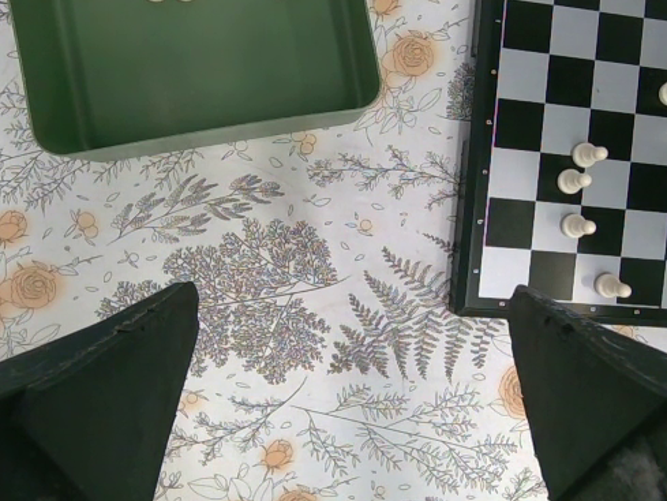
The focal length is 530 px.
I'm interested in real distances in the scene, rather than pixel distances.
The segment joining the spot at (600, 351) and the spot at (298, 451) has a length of two hundred ninety-six millimetres.
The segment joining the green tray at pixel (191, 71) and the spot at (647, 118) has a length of two hundred ninety-seven millimetres.
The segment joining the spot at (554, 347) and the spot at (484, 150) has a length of two hundred forty millimetres.
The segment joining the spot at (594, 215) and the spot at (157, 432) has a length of three hundred ten millimetres.
